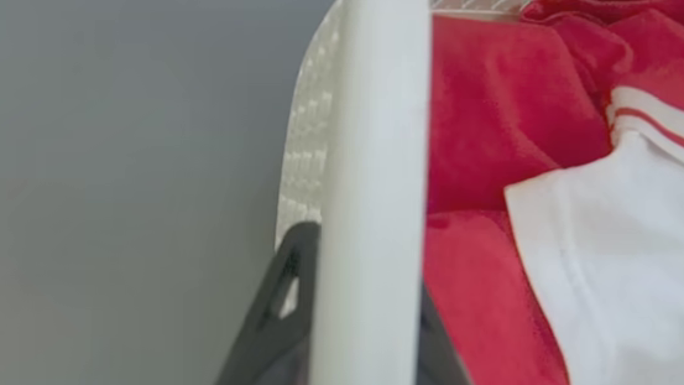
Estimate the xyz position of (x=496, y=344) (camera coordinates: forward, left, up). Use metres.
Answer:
(0.155, -0.039, -0.039)

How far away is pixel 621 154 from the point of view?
0.504 feet

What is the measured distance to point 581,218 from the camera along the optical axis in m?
0.156

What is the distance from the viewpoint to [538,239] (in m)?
0.157

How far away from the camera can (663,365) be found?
167 millimetres

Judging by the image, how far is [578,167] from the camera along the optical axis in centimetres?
15.5

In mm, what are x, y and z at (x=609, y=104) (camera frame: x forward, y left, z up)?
(165, -72, 24)

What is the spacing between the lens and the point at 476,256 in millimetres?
156

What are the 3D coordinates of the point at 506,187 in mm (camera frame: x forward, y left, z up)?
(160, -43, 1)

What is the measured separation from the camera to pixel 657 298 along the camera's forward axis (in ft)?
0.532

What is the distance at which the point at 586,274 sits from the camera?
159 mm

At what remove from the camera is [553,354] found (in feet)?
0.526
